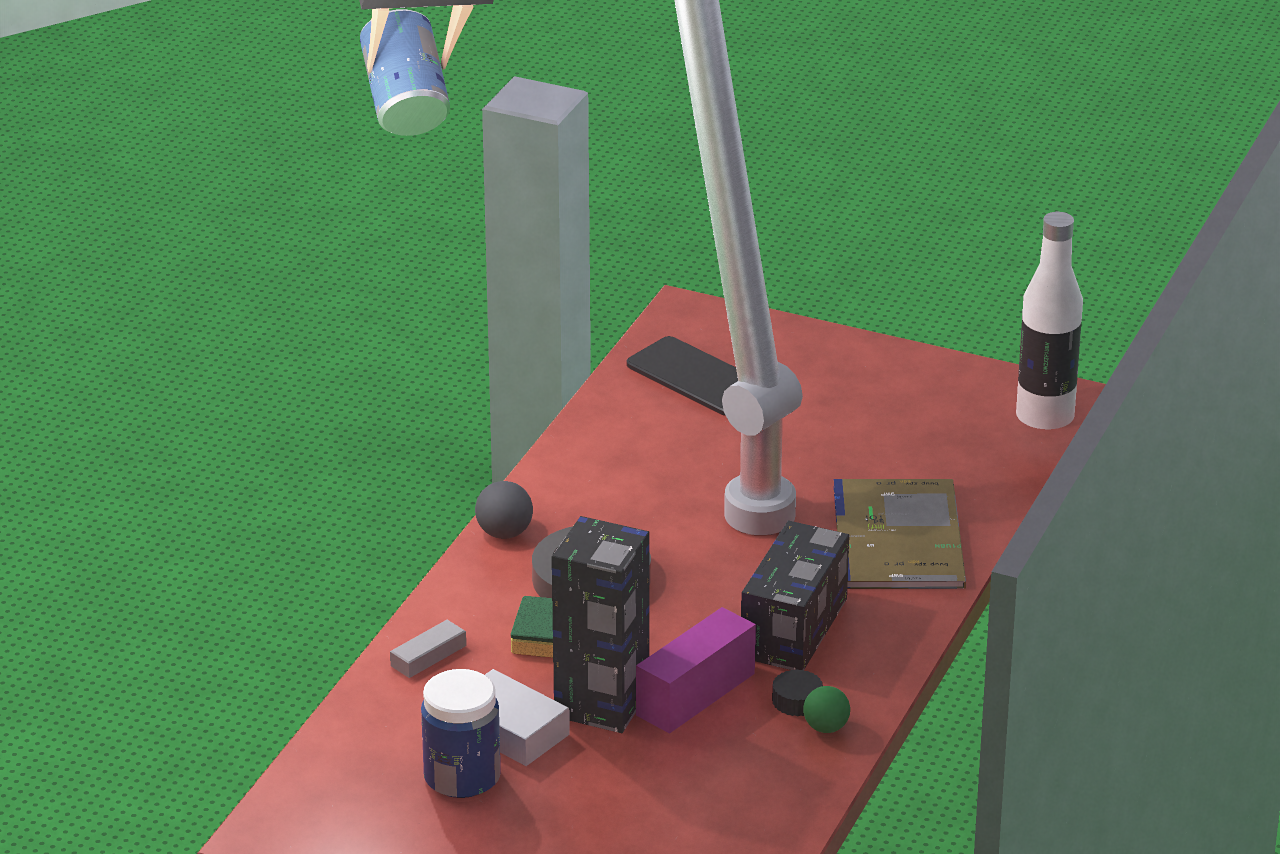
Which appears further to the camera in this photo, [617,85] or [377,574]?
[617,85]

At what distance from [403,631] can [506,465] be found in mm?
1705

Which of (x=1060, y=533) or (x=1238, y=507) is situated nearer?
(x=1060, y=533)

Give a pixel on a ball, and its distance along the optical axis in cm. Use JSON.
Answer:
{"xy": [826, 709], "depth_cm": 345.6}

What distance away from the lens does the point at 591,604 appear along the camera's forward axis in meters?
3.414

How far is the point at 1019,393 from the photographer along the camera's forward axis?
12.807 ft

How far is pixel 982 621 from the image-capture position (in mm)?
5082

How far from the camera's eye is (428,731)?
11.067 ft

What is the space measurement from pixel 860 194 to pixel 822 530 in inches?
96.96

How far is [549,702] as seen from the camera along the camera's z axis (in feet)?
11.381

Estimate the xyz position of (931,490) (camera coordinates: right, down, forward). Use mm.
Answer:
(290, 63, 3793)

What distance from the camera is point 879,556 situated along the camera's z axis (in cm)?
369.8

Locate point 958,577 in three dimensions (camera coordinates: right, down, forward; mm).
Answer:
(306, 145, 3669)

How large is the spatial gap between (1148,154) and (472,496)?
143.0 centimetres

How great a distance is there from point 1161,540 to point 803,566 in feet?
1.387

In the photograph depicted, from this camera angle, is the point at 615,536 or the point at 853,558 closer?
the point at 615,536

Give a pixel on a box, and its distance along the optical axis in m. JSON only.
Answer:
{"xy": [600, 621], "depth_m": 3.421}

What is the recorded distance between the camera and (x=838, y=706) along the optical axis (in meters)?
3.458

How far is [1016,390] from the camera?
3962mm
